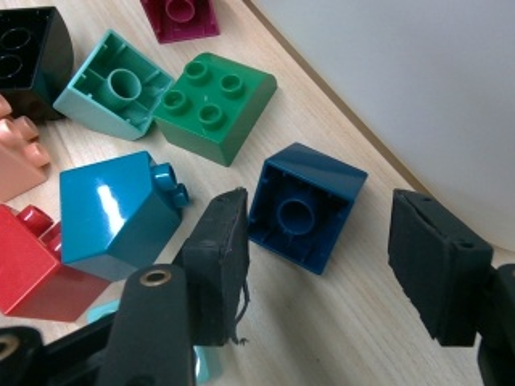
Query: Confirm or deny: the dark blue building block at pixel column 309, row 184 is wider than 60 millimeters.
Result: No.
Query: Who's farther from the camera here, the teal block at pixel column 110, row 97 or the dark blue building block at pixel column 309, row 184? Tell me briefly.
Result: The teal block is further away.
